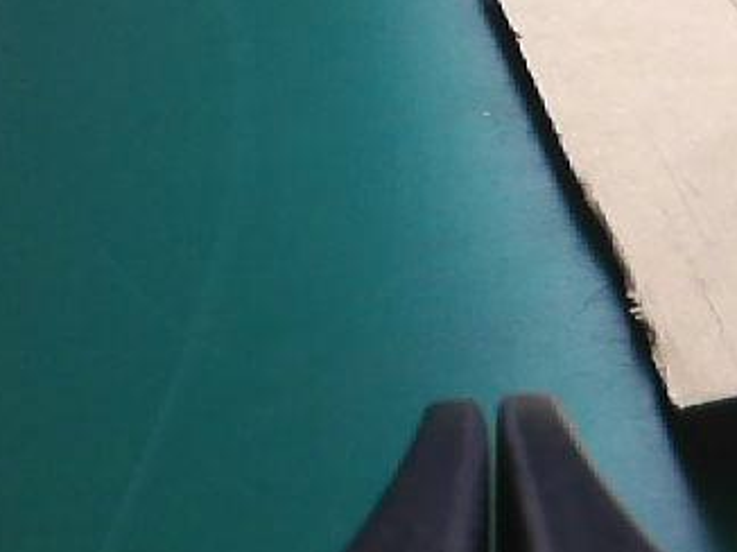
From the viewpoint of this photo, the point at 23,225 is 455 mm away.
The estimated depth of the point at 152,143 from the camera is 476 mm.
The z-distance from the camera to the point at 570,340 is 356 mm.
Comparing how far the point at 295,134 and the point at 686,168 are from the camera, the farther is the point at 295,134.
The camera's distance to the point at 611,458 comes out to 323 mm.
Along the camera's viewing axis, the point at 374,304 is 386 mm out.
